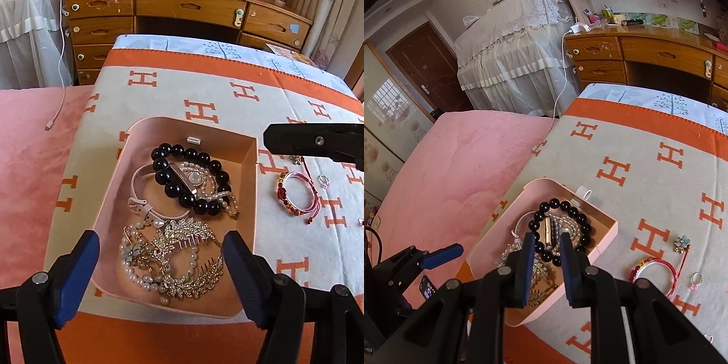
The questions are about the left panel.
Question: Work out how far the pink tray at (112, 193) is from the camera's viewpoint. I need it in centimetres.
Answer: 18.6 centimetres.

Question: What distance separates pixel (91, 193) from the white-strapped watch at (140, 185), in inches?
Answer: 2.1 inches.

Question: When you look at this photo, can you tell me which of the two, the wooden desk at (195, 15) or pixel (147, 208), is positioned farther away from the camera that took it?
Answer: The wooden desk at (195, 15).

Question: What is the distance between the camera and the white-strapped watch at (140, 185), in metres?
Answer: 0.226 metres.

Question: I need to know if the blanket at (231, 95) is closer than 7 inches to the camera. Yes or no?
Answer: No.

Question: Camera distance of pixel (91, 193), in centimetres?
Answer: 22.2 centimetres.

